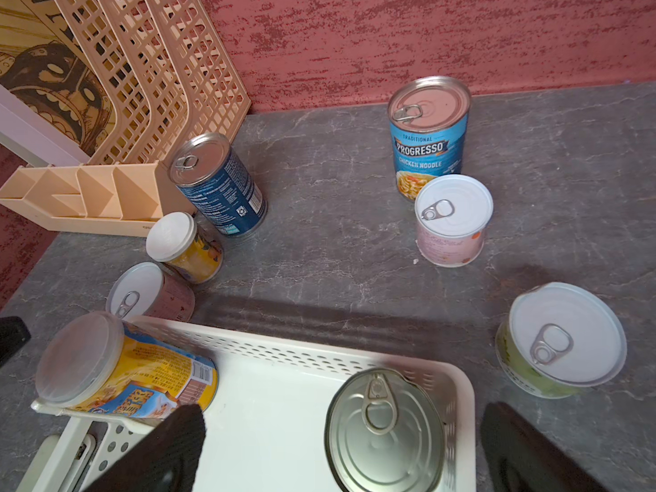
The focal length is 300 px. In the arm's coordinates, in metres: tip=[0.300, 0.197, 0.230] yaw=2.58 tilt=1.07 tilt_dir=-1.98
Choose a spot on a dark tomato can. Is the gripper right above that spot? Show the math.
Dark tomato can: pixel (385, 439)
Going straight down, the gripper lands at: (387, 444)
Offset right in the image ≈ 0.000 m
Offset up in the image ≈ 0.002 m
Image right, in the arm's axes = (cos(yaw), sin(yaw)) = (cos(2.58), sin(2.58)) = (-0.846, 0.533)
Image up, in the arm's axes = (-sin(yaw), cos(yaw)) = (-0.533, -0.846)
Move = offset right · image right + offset up · image up = 0.000 · (-0.846, 0.533) + 0.002 · (-0.533, -0.846) = (-0.001, -0.002) m
New position = tip + move = (0.300, 0.197) + (-0.001, -0.002) = (0.299, 0.195) m
Distance to move = √((-0.001)² + (-0.002)²) = 0.002 m
Lined up (within 0.02 m)? 0.002 < 0.02, so yes
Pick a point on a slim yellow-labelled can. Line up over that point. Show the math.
Slim yellow-labelled can: pixel (132, 365)
Going straight down, the gripper lands at: (387, 444)
Offset right in the image ≈ -0.195 m
Offset up in the image ≈ 0.050 m
Image right, in the arm's axes = (cos(yaw), sin(yaw)) = (cos(2.58), sin(2.58)) = (-0.846, 0.533)
Image up, in the arm's axes = (-sin(yaw), cos(yaw)) = (-0.533, -0.846)
Move = offset right · image right + offset up · image up = -0.195 · (-0.846, 0.533) + 0.050 · (-0.533, -0.846) = (0.138, -0.146) m
New position = tip + move = (0.300, 0.197) + (0.138, -0.146) = (0.438, 0.051) m
Distance to move = √(0.138² + (-0.146)²) = 0.201 m
Lined up already (within 0.02 m)? 0.201 ≥ 0.02, so no
